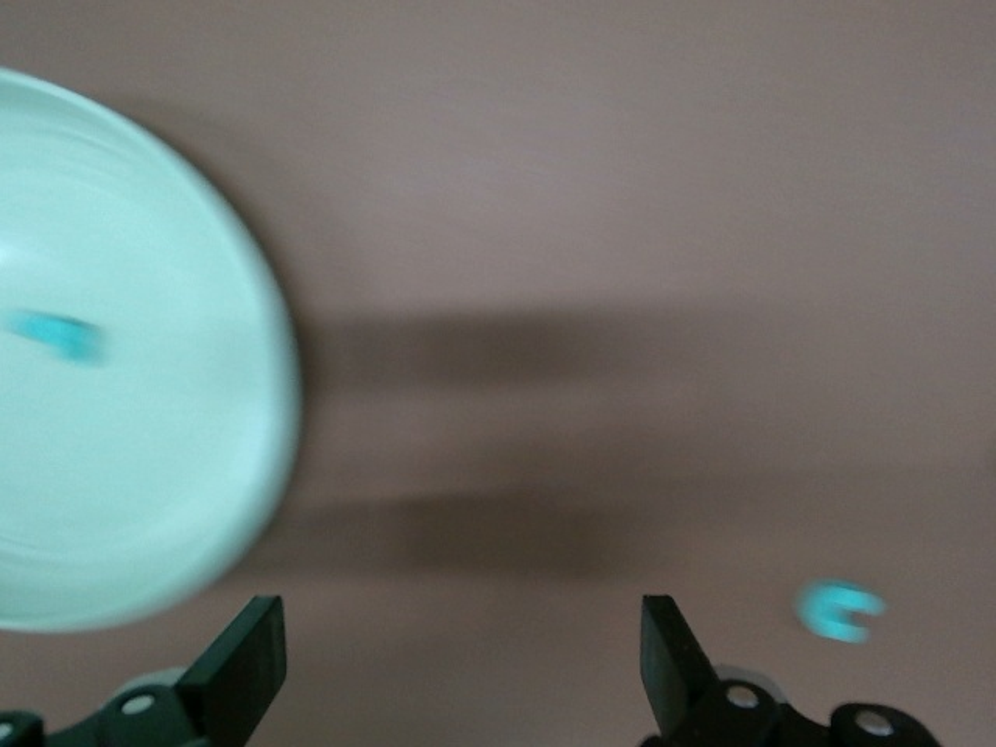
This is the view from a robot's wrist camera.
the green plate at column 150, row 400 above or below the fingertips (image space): above
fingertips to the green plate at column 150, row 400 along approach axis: 0.069 m
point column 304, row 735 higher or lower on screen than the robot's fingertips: lower
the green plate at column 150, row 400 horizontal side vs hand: left
